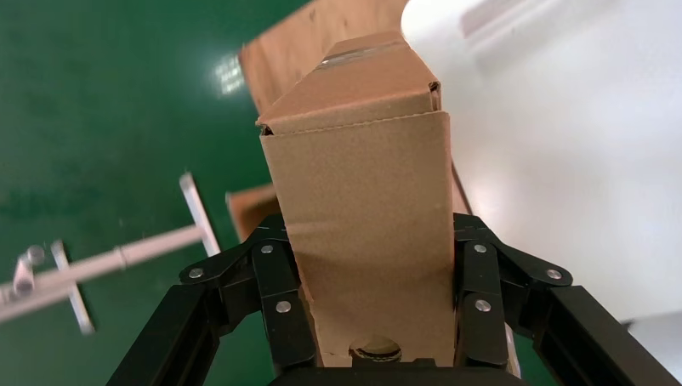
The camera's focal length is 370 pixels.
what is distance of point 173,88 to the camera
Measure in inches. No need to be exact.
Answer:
The camera is 51 inches from point 173,88.
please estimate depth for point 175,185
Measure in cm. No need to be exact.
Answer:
I'd say 140 centimetres.
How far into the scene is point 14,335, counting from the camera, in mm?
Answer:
Looks like 1915 millimetres.
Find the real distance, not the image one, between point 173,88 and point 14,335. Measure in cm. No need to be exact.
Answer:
Around 167 centimetres.
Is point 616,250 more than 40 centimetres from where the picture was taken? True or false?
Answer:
True
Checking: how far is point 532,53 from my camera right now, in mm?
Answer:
Depth: 515 millimetres.
